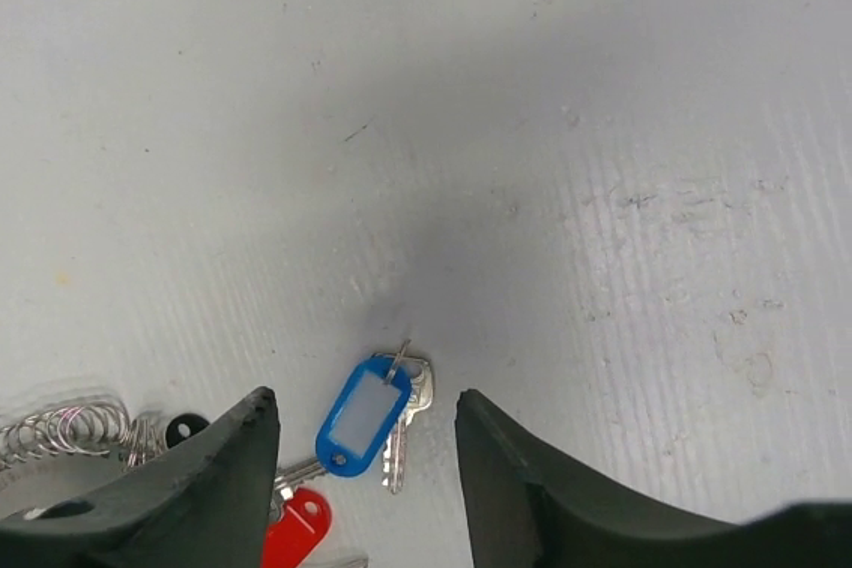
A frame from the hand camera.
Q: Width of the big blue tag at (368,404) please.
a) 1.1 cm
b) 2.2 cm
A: b
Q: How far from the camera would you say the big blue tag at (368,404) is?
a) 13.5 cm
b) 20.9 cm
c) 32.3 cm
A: b
